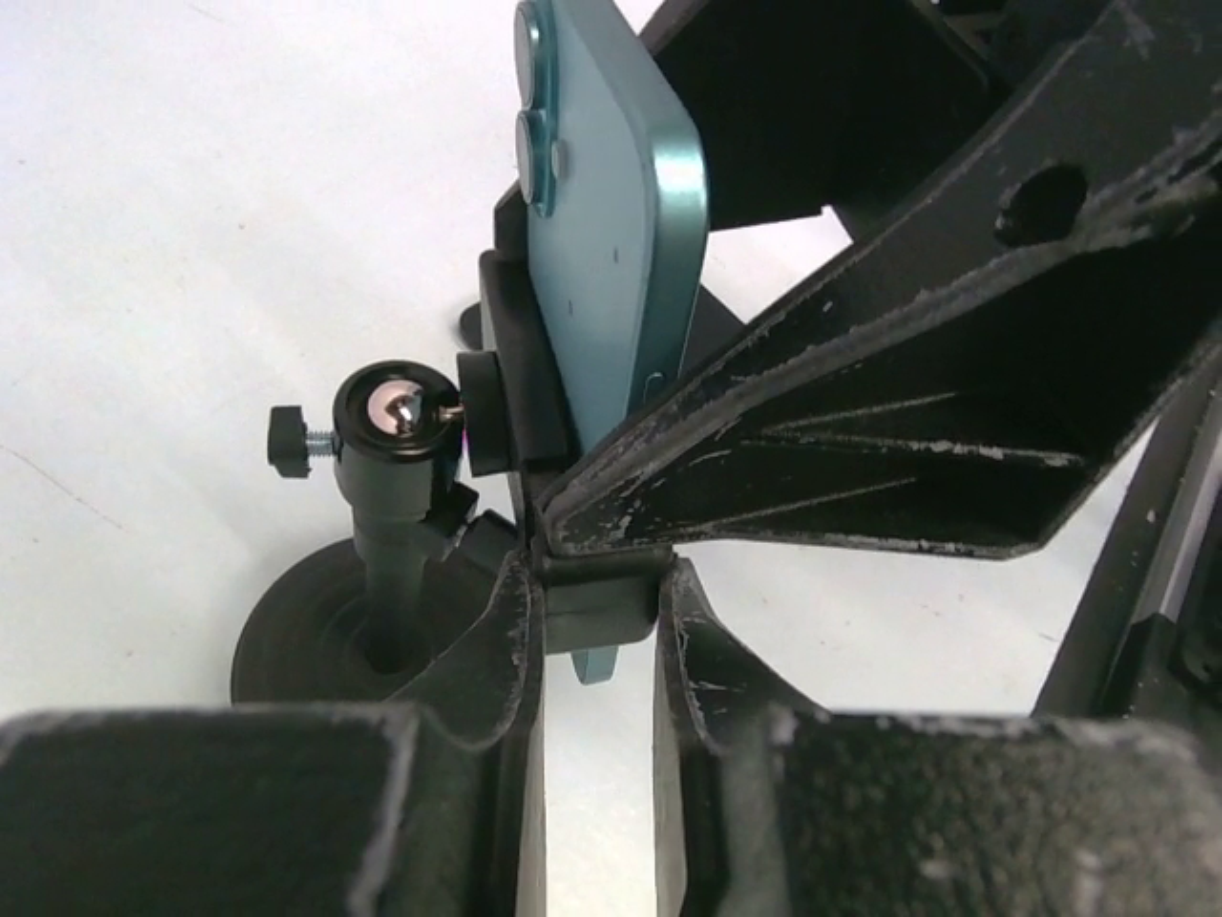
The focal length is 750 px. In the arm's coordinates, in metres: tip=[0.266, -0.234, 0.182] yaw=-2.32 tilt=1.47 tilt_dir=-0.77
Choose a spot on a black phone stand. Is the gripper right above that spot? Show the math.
Black phone stand: pixel (392, 425)
Going straight down, the gripper lands at: (608, 553)
Gap right in the picture ≈ -0.049 m
Gap up in the picture ≈ 0.042 m
Picture right, in the arm's axes = (cos(yaw), sin(yaw)) = (cos(-2.32), sin(-2.32)) = (-0.681, -0.732)
Picture up, in the arm's axes = (-sin(yaw), cos(yaw)) = (0.732, -0.681)
Move = gap right * picture right + gap up * picture up = -0.049 * (-0.681, -0.732) + 0.042 * (0.732, -0.681) = (0.064, 0.007) m
New position = tip + move = (0.266, -0.234) + (0.064, 0.007) = (0.330, -0.227) m
Length of the move = sqrt(0.064^2 + 0.007^2) = 0.064 m
Lined up (within 0.02 m)? 0.064 >= 0.02, so no
